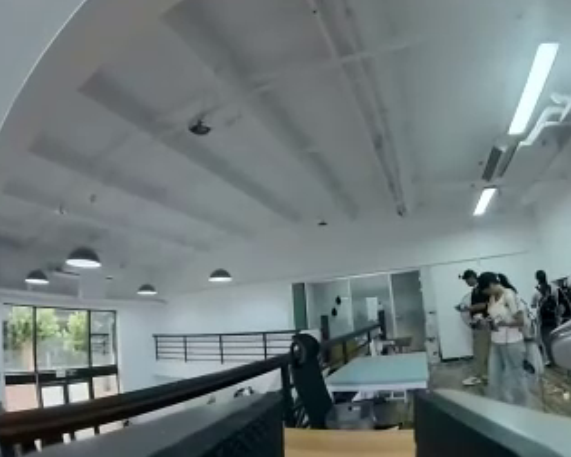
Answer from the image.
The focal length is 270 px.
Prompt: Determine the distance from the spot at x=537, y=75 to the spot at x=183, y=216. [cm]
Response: 638.0 cm

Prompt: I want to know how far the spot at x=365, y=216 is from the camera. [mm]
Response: 6100 mm

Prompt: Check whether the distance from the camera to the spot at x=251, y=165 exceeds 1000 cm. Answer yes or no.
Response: No

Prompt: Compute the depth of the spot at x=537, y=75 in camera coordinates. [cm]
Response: 147.7 cm

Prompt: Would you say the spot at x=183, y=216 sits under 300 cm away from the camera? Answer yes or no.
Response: No

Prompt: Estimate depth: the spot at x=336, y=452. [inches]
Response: 30.5 in

